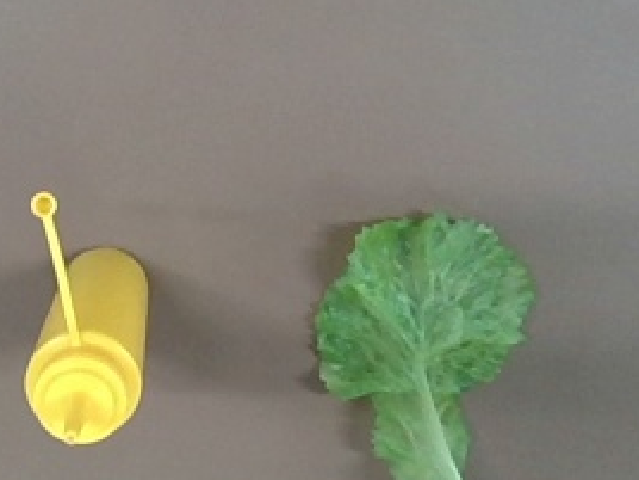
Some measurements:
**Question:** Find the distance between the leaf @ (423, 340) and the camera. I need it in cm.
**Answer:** 51.7 cm

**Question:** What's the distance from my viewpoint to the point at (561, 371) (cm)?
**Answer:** 55.7 cm

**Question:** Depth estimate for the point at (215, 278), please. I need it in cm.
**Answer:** 51.1 cm

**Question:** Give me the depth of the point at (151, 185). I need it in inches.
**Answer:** 19.4 in

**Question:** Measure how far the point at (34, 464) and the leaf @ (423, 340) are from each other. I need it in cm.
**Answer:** 23.2 cm

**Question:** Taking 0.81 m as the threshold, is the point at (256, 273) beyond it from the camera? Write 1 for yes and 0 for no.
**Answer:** 0

